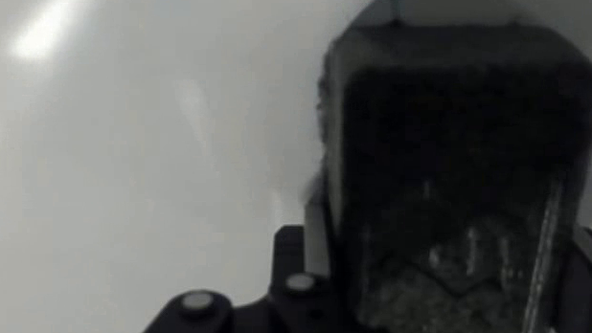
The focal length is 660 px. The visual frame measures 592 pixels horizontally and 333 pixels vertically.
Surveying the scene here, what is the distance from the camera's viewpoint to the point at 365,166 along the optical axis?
124mm

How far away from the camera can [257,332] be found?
118 millimetres

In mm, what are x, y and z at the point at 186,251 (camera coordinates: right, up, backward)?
(-28, -21, -166)

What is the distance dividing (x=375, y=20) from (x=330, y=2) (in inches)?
0.41

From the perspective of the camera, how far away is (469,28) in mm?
137

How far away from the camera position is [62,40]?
0.139 m

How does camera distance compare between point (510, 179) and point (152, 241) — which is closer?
point (510, 179)

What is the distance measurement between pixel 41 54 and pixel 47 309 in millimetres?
71

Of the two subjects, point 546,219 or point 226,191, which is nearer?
point 546,219

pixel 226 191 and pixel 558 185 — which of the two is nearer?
pixel 558 185

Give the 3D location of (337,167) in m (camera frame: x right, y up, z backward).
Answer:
(0.008, 0.000, -0.130)

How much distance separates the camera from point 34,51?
140mm

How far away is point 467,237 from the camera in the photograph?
0.130 metres

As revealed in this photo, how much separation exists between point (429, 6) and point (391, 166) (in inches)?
1.49

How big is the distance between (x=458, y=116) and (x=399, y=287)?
0.124 feet

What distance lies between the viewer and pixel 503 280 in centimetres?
13.5

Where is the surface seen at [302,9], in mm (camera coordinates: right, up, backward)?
(1, 33, -137)

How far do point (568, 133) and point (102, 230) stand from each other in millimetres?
109

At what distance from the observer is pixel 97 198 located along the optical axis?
6.25 inches

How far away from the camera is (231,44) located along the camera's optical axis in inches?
5.54
